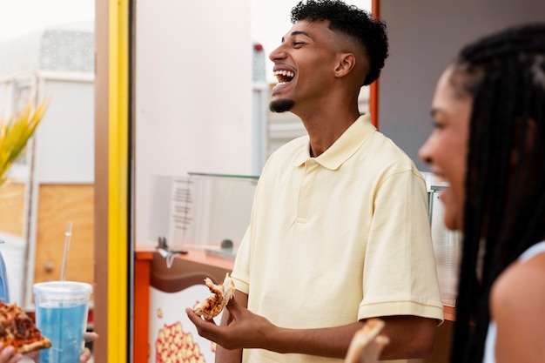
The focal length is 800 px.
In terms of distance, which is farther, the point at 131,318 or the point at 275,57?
the point at 131,318

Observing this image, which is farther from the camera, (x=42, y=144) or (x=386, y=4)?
(x=42, y=144)

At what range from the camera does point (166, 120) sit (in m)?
4.79

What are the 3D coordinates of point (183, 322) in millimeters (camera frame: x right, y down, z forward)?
(-457, 723, 4090)

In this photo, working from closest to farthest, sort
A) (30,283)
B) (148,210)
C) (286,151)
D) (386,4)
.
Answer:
(286,151)
(386,4)
(148,210)
(30,283)

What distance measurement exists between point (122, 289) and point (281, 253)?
2423 millimetres

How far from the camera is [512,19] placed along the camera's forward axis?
3.40m

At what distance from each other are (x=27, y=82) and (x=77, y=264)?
1.99 metres

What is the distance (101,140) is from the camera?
4.69 metres

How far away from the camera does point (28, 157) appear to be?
8.31 metres

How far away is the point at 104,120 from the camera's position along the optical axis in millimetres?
4656

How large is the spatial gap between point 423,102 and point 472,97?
258cm

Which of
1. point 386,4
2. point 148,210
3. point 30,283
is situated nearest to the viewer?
point 386,4

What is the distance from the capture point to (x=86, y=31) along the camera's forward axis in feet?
28.0

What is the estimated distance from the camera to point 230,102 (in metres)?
5.03

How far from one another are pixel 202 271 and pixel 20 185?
500 cm

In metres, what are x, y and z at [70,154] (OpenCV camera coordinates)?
(-2.13, -0.28, 8.41)

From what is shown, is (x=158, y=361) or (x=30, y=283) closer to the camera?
(x=158, y=361)

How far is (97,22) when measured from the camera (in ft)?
15.6

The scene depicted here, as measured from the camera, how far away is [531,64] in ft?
3.83

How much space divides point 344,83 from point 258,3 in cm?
281

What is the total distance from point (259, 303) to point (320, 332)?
0.93ft

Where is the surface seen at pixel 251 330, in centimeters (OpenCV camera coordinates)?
(-6, 39, 208)
